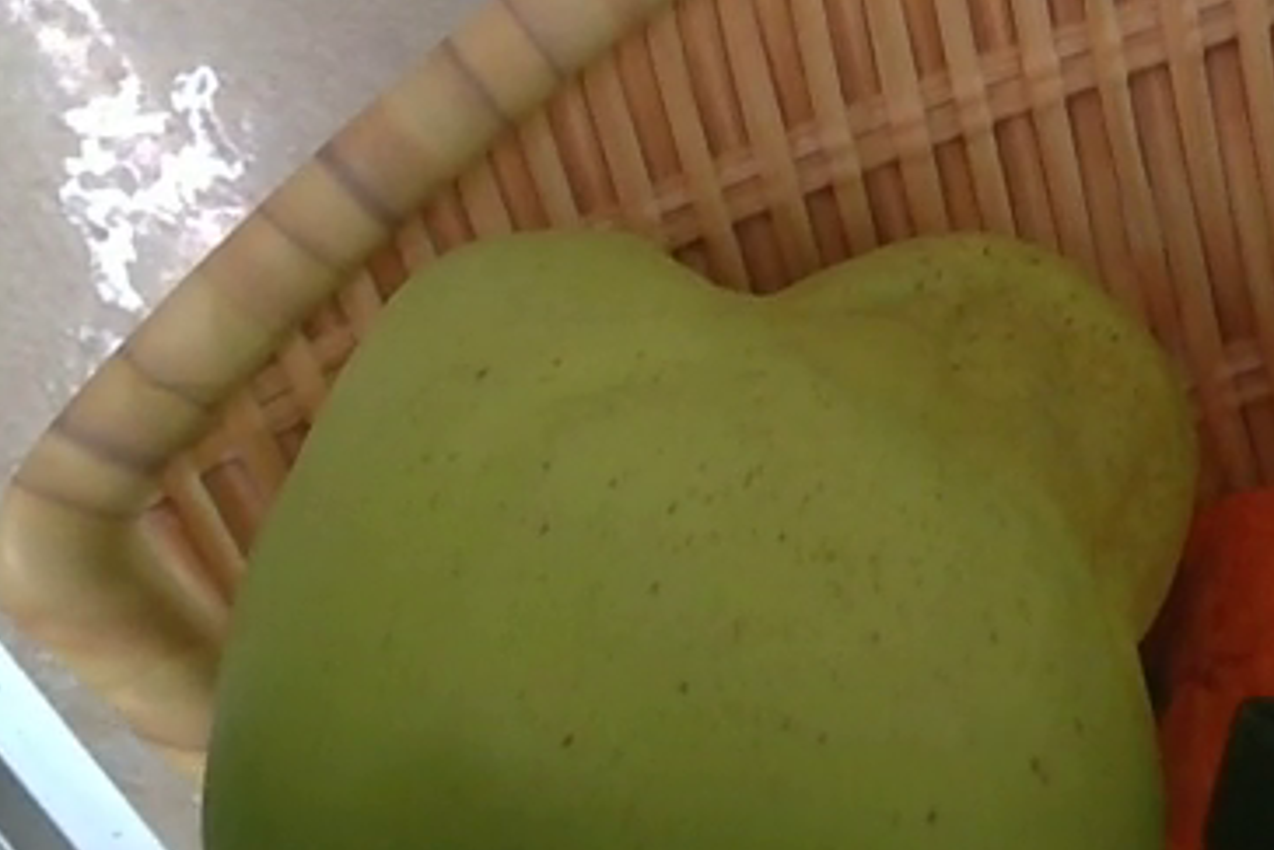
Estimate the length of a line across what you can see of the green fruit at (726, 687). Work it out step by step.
Real size ≈ 5.6 cm
Endpoints: (223, 683), (1147, 692)
Apparent size = √((1147 - 223)² + (692 - 683)²) = 924 px
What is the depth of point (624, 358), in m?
0.085
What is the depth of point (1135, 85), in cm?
12.8
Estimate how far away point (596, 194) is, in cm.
12.5
